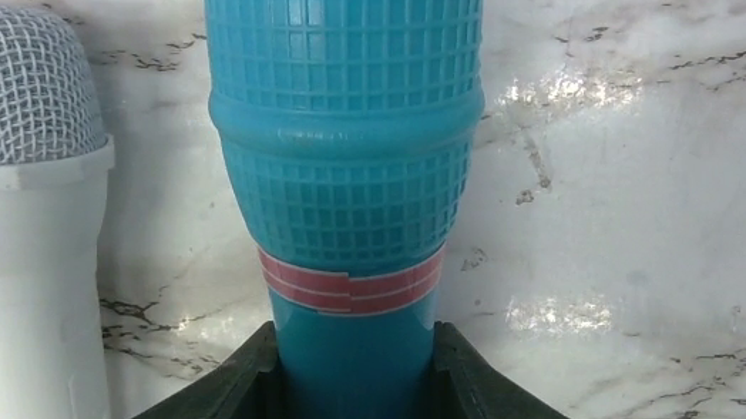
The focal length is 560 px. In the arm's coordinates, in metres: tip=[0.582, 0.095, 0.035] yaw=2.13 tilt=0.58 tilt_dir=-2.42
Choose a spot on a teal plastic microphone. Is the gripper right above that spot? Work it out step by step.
Teal plastic microphone: at (345, 17)
Going straight down, the gripper lands at: (362, 333)
Offset right in the picture ≈ 0.008 m (measured in the arm's xy plane; from this camera angle, the point appears left of the landing spot)
Offset up in the picture ≈ 0.071 m
Picture right, in the arm's axes = (cos(yaw), sin(yaw)) = (cos(2.13), sin(2.13)) = (-0.531, 0.848)
Picture up, in the arm's axes = (-sin(yaw), cos(yaw)) = (-0.848, -0.531)
Move = offset right × picture right + offset up × picture up = 0.008 × (-0.531, 0.848) + 0.071 × (-0.848, -0.531) = (-0.064, -0.031) m
Goal = tip + move = (0.582, 0.095) + (-0.064, -0.031) = (0.518, 0.064) m
Length of the move = √((-0.064)² + (-0.031)²) = 0.071 m
Lined up (within 0.02 m)? 0.071 ≥ 0.02, so no
